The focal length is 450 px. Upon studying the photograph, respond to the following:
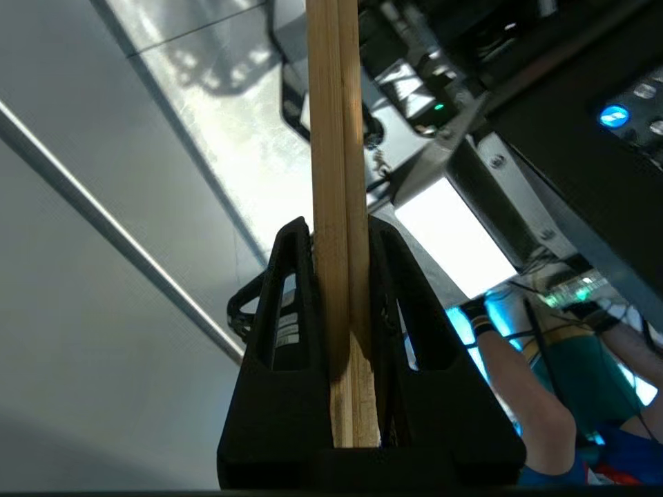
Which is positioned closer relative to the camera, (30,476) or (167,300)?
(30,476)

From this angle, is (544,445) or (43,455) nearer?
(43,455)

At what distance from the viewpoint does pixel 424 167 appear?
37.0 centimetres

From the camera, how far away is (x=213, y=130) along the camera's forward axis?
88.9cm

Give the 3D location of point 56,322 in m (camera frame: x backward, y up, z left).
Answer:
(-0.346, -0.060, 0.222)

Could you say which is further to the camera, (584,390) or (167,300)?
(584,390)

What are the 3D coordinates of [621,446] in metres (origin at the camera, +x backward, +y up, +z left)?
(-1.166, -0.498, -0.722)

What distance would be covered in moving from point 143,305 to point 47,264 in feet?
0.465

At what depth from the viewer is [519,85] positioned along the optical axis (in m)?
0.348

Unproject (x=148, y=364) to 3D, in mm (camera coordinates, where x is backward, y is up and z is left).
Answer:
(-457, -122, 193)

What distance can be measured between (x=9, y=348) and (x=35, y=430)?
0.059 metres

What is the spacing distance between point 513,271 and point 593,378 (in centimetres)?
112.2

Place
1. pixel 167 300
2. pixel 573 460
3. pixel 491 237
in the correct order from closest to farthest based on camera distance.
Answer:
pixel 491 237, pixel 167 300, pixel 573 460

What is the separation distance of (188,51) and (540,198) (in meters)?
0.651

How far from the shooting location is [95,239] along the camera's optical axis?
0.445 meters

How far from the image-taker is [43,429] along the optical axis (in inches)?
11.66

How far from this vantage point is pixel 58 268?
0.373m

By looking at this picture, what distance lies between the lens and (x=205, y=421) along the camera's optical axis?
538mm

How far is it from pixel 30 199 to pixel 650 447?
1.385 meters

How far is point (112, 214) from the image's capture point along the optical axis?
49.7cm

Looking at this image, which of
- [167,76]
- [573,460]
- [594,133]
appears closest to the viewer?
[594,133]

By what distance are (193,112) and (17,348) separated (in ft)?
2.097

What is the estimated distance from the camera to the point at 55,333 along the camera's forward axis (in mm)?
341
